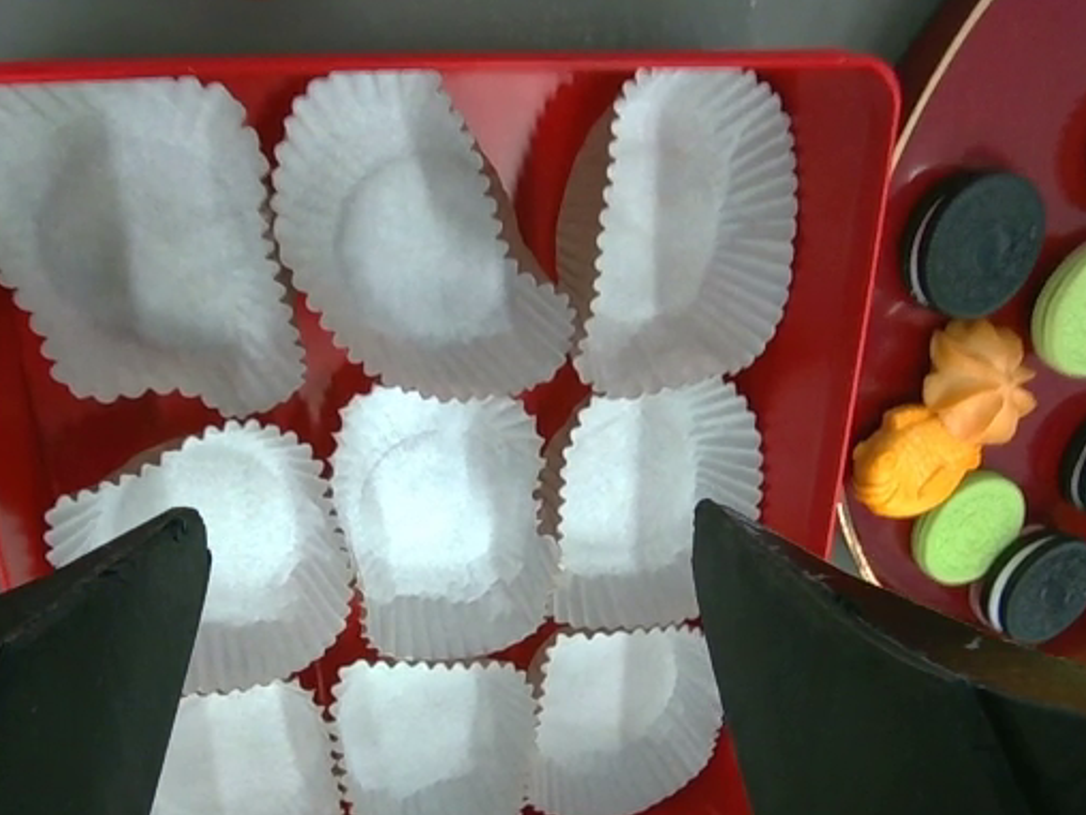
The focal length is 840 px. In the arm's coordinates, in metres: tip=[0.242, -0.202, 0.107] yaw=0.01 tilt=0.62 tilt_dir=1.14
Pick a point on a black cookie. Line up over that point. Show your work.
Black cookie: at (973, 236)
Spot straight below the gripper: (362, 401)
Gap right in the image ≈ 0.191 m
Gap up in the image ≈ 0.037 m
Image right, in the arm's axes = (cos(yaw), sin(yaw)) = (cos(0.01), sin(0.01)) = (1.000, 0.010)
Image up, in the arm's axes = (-sin(yaw), cos(yaw)) = (-0.010, 1.000)
Move = gap right * image right + gap up * image up = 0.191 * (1.000, 0.010) + 0.037 * (-0.010, 1.000) = (0.191, 0.039) m
New position = tip + move = (0.242, -0.202) + (0.191, 0.039) = (0.433, -0.163) m
Distance to move = sqrt(0.191^2 + 0.039^2) = 0.195 m
Lined up before the move (within 0.02 m)? 0.195 >= 0.02, so no
